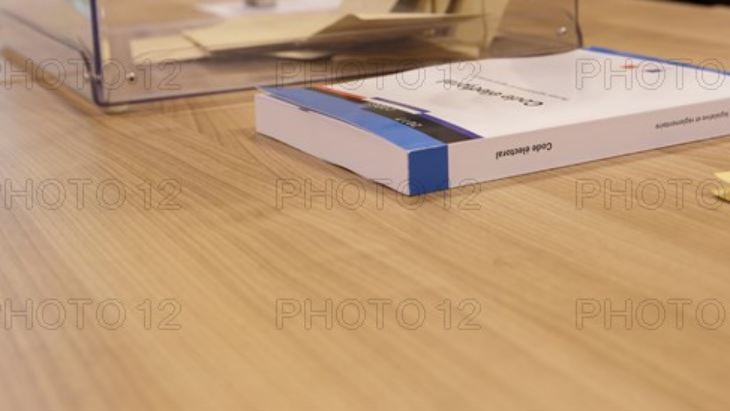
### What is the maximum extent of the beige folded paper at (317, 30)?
15.8 centimeters.

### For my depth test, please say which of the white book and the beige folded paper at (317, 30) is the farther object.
The beige folded paper.

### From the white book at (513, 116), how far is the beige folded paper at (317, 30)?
21.2 centimeters.

